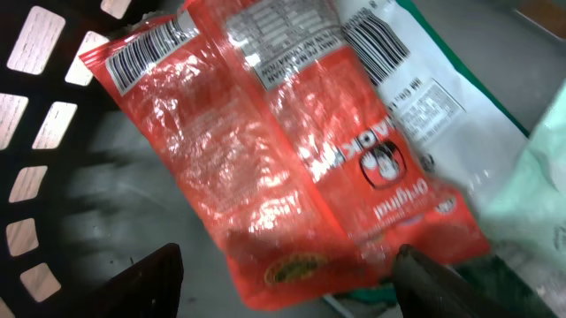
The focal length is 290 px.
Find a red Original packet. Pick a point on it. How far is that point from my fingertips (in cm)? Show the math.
Where the fingertips would meet: at (282, 260), depth ≈ 9.5 cm
Red Original packet: at (236, 83), depth ≈ 11.1 cm
Forward = object depth − fingertip depth = 11.1 − 9.5 = 1.6 cm
Right of the fingertips ≈ -1.8 cm
Down from the fingertips ≈ -6.3 cm
Total distance = √(forward² + right² + down²) = √(1.6² + (-1.8)² + (-6.3)²) = 6.7 cm
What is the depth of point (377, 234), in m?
0.123
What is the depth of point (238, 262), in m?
0.124
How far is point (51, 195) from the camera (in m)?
0.148
